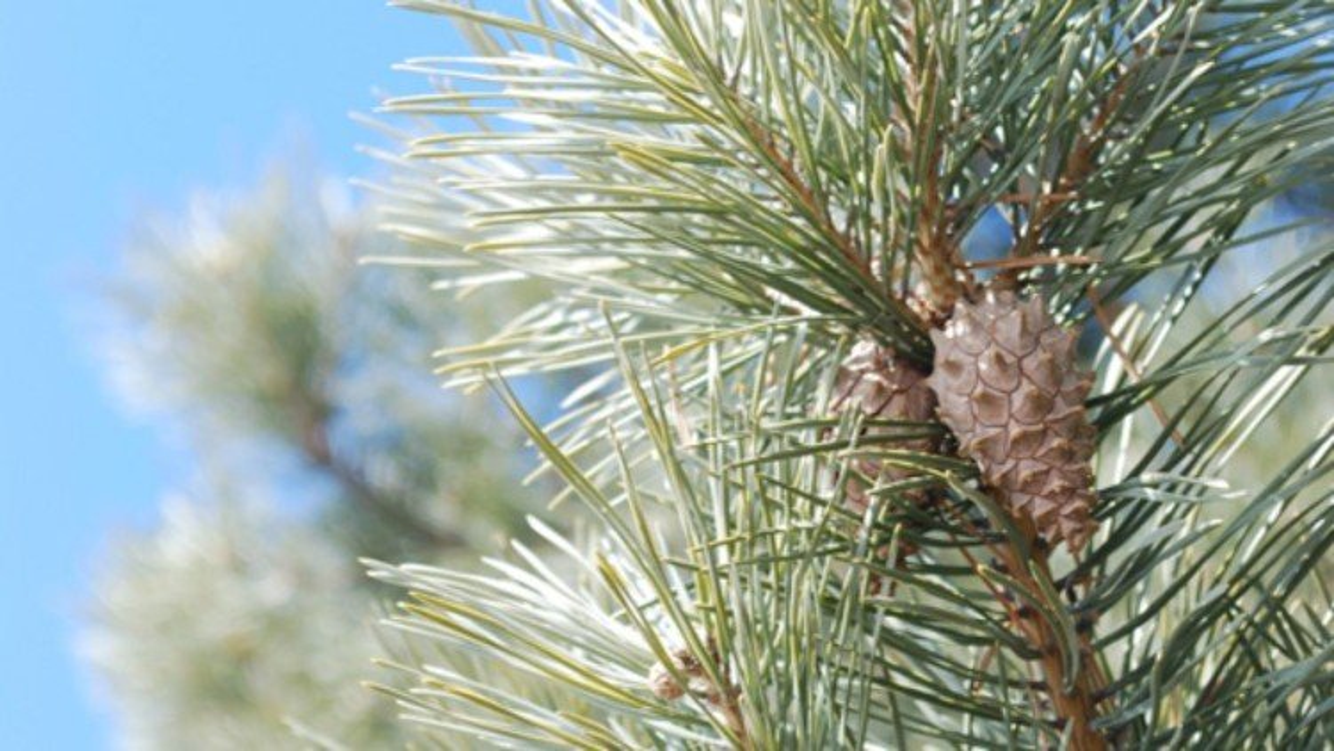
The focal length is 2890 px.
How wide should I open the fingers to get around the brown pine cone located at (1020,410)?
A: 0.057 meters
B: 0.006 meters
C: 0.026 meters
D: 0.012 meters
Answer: C
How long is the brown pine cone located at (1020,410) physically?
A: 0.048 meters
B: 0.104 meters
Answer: A
